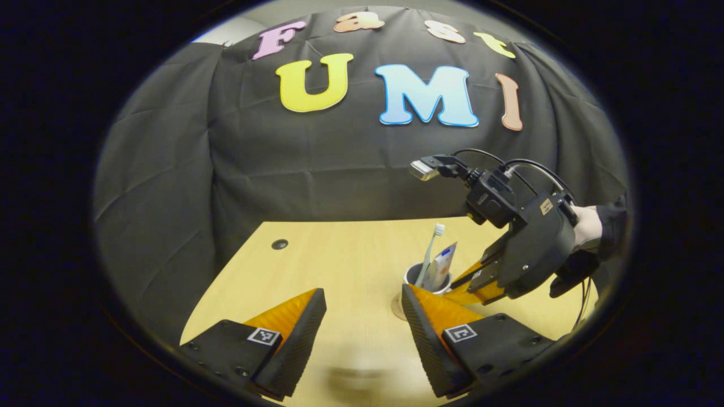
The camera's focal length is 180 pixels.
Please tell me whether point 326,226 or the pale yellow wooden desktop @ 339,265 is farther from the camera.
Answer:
point 326,226
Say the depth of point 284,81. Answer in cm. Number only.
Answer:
55.1
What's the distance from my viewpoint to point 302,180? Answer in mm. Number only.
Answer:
742
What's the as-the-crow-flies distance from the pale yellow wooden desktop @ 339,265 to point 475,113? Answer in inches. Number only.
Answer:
35.4
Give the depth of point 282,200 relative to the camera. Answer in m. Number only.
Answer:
0.782
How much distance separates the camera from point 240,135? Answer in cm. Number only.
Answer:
64.9
